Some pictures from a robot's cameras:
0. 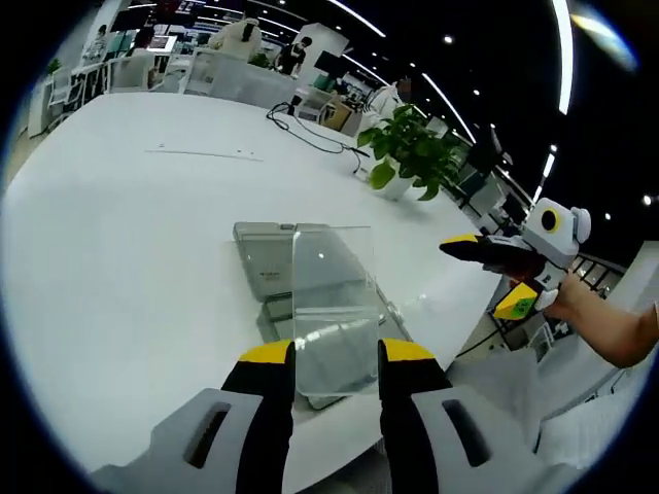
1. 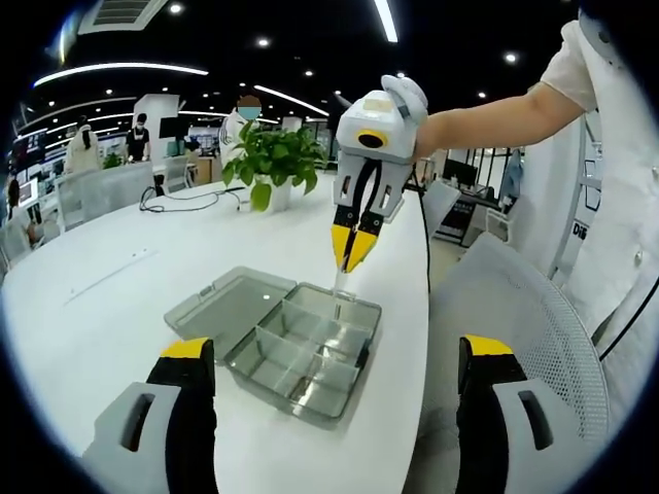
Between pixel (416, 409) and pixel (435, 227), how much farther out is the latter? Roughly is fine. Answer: ~860 mm.
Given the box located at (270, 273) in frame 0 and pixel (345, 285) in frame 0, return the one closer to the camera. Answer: Pixel (345, 285) in frame 0.
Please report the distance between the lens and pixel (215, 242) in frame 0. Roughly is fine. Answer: ~259 mm.
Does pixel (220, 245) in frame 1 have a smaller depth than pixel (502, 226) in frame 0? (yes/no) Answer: Yes.
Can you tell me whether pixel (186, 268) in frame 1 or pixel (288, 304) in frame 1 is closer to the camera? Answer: Pixel (288, 304) in frame 1.
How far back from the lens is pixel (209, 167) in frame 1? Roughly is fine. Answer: ~3875 mm.
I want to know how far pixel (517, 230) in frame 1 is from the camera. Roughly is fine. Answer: ~1791 mm.
